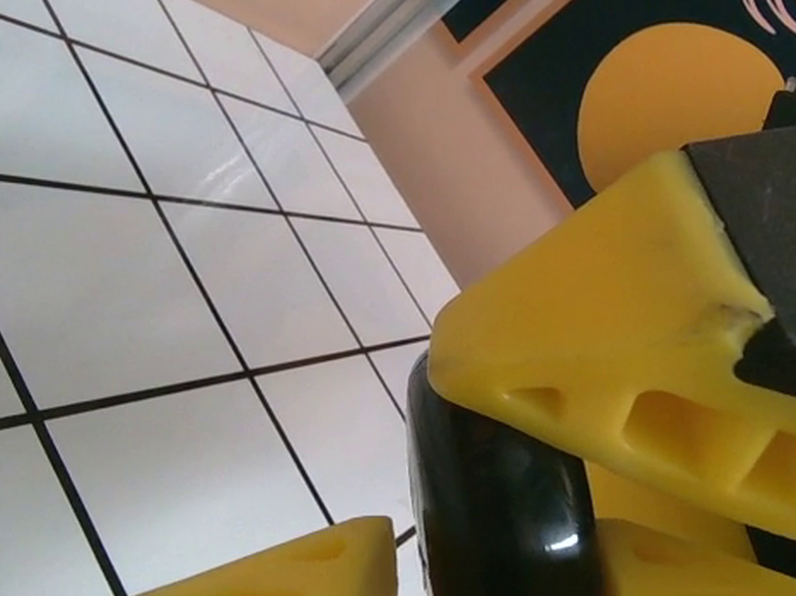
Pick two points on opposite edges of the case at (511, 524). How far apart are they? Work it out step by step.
True span ≈ 2.0 cm
Edges: (419, 538), (593, 513)
Apparent span = √((593 − 419)² + (538 − 513)²) = 176 px
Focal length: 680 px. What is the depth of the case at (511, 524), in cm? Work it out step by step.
Depth = focal length × true span ÷ apparent span = 680 × 2.0 ÷ 176 = 7.7 cm
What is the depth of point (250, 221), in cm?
38.1
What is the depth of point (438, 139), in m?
0.673
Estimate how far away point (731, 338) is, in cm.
6.1
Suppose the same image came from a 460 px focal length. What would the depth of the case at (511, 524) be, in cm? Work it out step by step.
Depth = focal length × true span ÷ apparent span = 460 × 2.0 ÷ 176 = 5.2 cm
